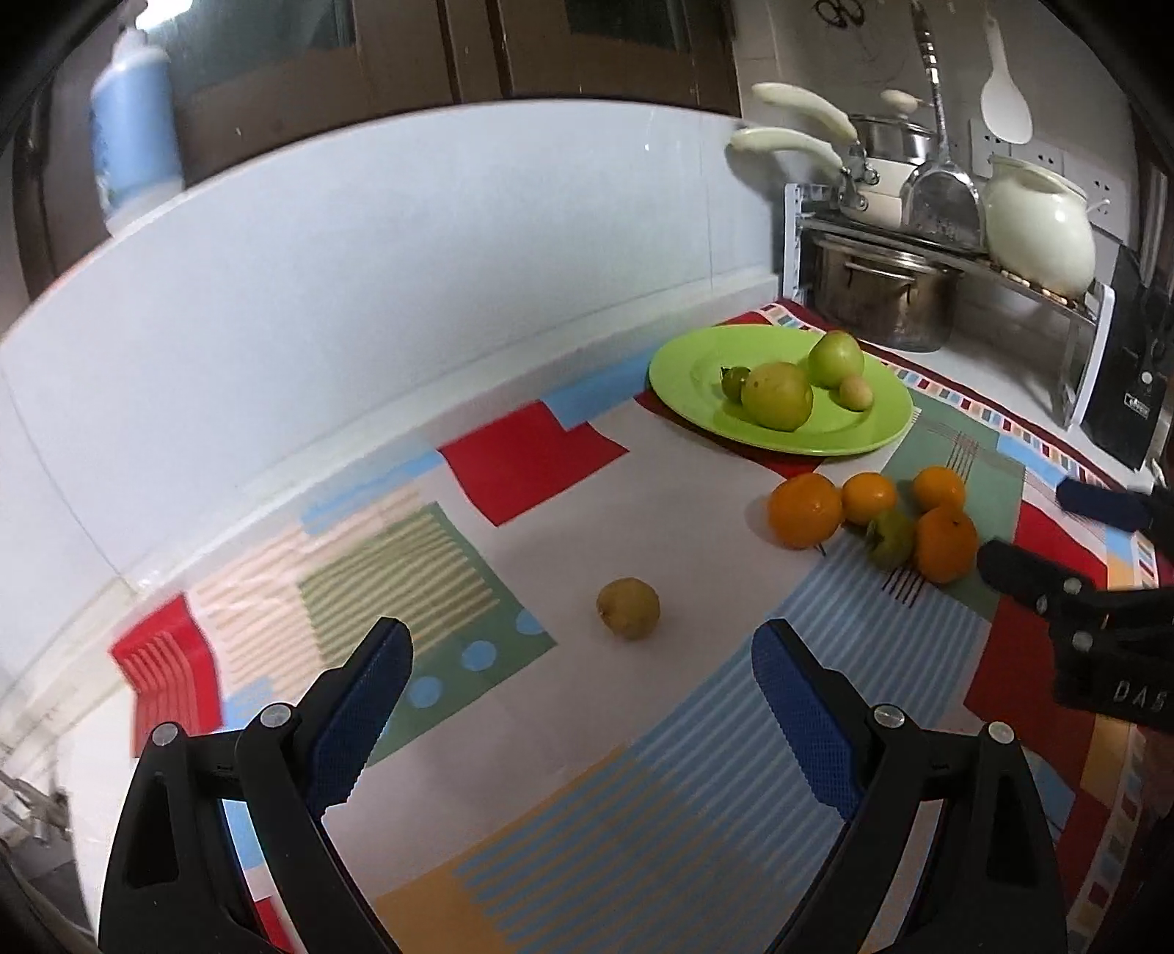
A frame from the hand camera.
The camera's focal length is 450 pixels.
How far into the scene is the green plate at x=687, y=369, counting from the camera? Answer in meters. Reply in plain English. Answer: In camera coordinates, the green plate at x=687, y=369 has a depth of 0.361 m.
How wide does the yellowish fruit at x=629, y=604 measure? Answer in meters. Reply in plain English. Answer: The real width of the yellowish fruit at x=629, y=604 is roughly 0.029 m.
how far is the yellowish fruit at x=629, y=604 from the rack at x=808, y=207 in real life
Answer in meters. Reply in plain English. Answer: Taking depth into account, the rack at x=808, y=207 and the yellowish fruit at x=629, y=604 are 0.523 m apart.
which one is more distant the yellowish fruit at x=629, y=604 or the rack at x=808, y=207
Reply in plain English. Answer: When the yellowish fruit at x=629, y=604 and the rack at x=808, y=207 are compared by camera distance, the farther is the rack.
